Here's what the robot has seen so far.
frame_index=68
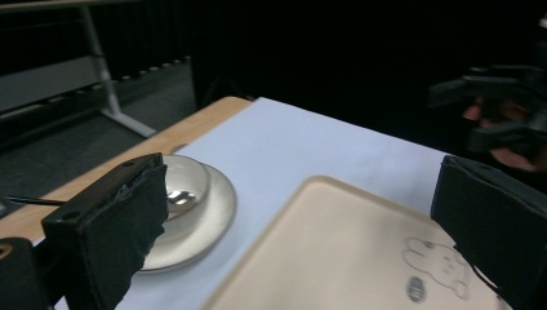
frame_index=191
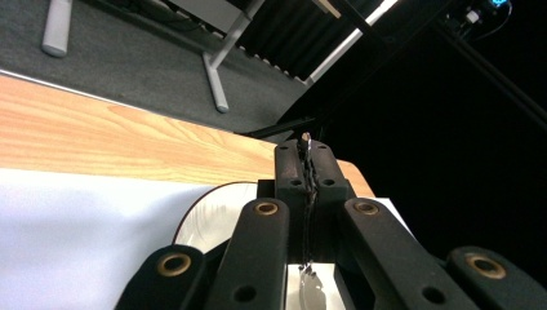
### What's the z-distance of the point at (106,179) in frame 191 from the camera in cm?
19.3

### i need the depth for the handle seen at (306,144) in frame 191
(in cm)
10.4

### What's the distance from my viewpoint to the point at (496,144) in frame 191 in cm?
98.2

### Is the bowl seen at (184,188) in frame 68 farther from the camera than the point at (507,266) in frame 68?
yes

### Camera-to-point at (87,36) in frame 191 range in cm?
121.5

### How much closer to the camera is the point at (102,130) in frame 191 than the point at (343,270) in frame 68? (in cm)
8.1

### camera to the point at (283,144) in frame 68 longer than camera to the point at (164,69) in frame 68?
no

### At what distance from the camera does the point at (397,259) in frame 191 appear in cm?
5.5

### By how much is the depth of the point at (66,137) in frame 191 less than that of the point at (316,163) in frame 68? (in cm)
26.9

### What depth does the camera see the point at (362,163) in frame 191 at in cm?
132.9

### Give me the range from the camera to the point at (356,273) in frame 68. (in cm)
31.8

